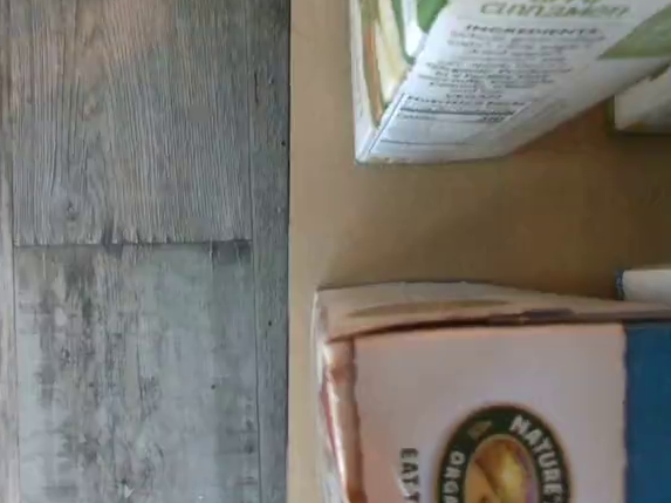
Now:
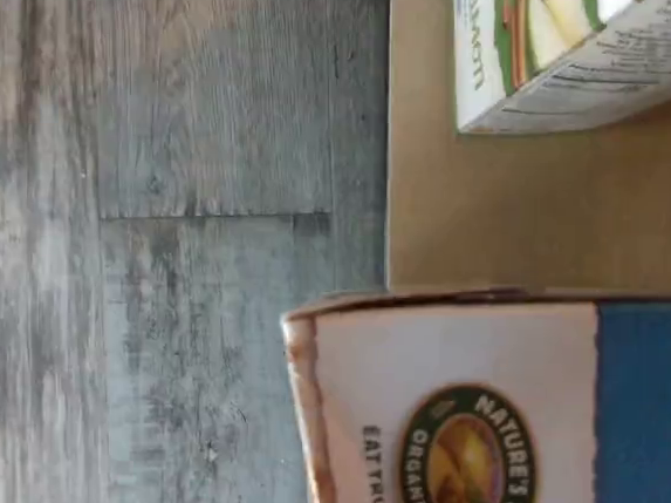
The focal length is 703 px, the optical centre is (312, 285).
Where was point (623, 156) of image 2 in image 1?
[528, 186]
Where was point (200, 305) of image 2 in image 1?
[117, 334]
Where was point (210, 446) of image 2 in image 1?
[125, 481]
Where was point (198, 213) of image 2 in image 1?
[115, 241]
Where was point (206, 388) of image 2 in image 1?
[121, 421]
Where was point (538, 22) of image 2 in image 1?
[380, 53]
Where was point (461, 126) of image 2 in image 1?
[358, 155]
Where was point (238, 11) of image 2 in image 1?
[157, 36]
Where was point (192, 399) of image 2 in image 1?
[106, 432]
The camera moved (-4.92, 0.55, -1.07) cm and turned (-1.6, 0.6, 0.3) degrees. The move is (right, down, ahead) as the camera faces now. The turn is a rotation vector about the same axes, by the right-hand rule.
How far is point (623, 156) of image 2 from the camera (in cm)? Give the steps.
Same point in image 1: (528, 186)
Lens distortion: small
Without the rotation = (528, 186) rotated by (1.6, -0.6, -0.3) degrees = (520, 165)
Parallax in x = 520 - 623 = -103 px
Pixels from centre = 520 - 312 = 208 px
Depth = (focal length * move right - pixels from centre * move ahead) / parallax = (703 * (-4.92) - 208 * (-1.07)) / (-103) = (-3458.76 - (-222.56)) / (-103) = -3236.2 / (-103) = 31.4 cm
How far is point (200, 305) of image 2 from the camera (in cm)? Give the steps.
Same point in image 1: (117, 334)
Lens distortion: small
Without the rotation = (117, 334) rotated by (1.6, -0.6, -0.3) degrees = (110, 315)
Parallax in x = 110 - 200 = -90 px
Pixels from centre = 110 - 312 = -202 px
Depth = (focal length * move right - pixels from centre * move ahead) / parallax = (703 * (-4.92) - (-202) * (-1.07)) / (-90) = (-3458.76 - 216.14) / (-90) = -3674.9 / (-90) = 40.8 cm
